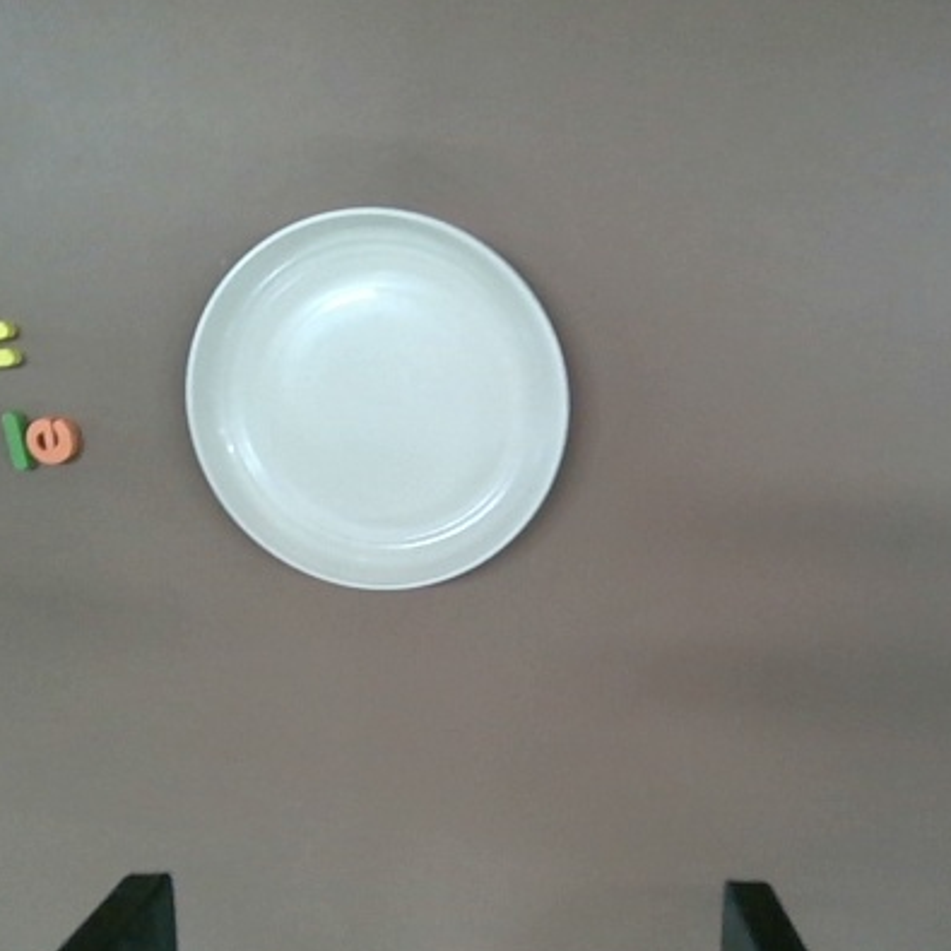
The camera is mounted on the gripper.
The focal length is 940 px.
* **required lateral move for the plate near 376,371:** left
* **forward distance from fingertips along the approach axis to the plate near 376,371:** 13.9 inches
